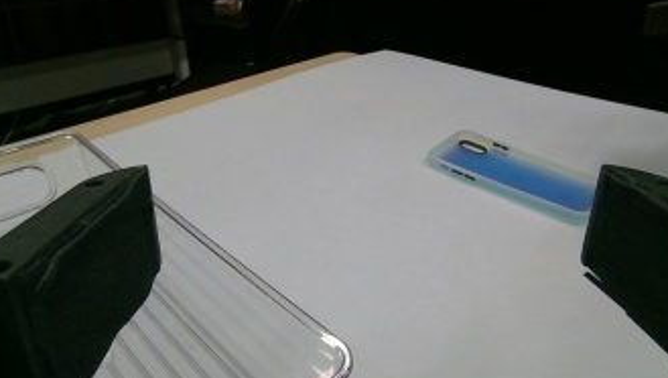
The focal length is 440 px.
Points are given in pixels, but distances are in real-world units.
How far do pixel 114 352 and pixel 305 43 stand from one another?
136.5cm

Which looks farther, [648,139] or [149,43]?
[149,43]

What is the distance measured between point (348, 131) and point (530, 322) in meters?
0.278

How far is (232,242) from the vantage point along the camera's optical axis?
0.313m

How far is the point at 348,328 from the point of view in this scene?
0.822ft

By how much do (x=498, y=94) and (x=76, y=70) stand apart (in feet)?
5.242

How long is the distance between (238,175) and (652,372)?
0.319m

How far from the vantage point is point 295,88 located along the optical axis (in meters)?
0.580

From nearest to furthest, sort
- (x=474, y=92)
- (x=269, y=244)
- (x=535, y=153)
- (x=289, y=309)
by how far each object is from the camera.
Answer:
(x=289, y=309)
(x=269, y=244)
(x=535, y=153)
(x=474, y=92)

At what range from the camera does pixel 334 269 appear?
0.955 feet

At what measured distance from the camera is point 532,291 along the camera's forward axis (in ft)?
0.902

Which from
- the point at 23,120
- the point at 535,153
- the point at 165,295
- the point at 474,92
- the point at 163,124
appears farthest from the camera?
the point at 23,120

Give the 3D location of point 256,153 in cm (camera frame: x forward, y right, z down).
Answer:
(42.7, -7.4, -3.5)

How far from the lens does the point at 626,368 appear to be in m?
0.228

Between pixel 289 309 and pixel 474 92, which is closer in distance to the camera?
pixel 289 309

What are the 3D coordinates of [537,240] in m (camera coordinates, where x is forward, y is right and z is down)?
(0.318, 0.148, 0.038)

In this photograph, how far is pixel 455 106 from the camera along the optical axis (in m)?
0.538

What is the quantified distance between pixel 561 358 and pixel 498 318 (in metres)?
0.038

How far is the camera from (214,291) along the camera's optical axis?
274 mm

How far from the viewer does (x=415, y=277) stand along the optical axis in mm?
285

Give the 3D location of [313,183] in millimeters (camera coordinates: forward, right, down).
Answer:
(382, -17, -5)

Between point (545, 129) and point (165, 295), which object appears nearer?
point (165, 295)

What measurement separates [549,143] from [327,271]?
29.9 cm
